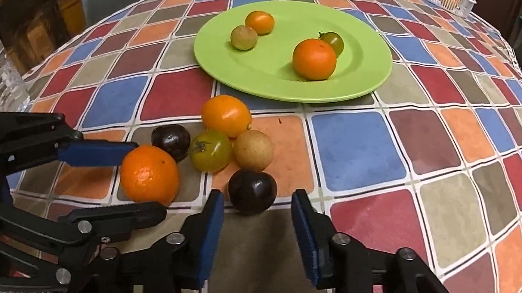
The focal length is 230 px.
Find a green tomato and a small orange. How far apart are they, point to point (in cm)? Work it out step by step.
Green tomato: pixel (211, 150), depth ≈ 14.0 cm
Small orange: pixel (227, 115), depth ≈ 15.6 cm
Gap across the image ≈ 2.4 cm
Depth gap = 15.6 - 14.0 = 1.6 cm
Distance = sqrt(gap across the image^2 + depth gap^2) = sqrt(2.4^2 + 1.6^2) = 2.9 cm
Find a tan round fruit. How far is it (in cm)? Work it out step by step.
Position in the image: (253, 149)
Edges: (232, 148), (274, 152)
Span in pixels = sqrt((274 - 232)^2 + (152 - 148)^2) = 42 px
Physical span ≈ 2.7 cm
Distance from the camera = focal length * physical span / span in pixels = 230 * 2.7 / 42 = 14.8 cm
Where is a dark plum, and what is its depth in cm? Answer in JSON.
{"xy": [252, 192], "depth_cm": 12.6}
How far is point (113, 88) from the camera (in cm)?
22.4
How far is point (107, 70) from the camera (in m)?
0.249
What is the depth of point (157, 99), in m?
0.206
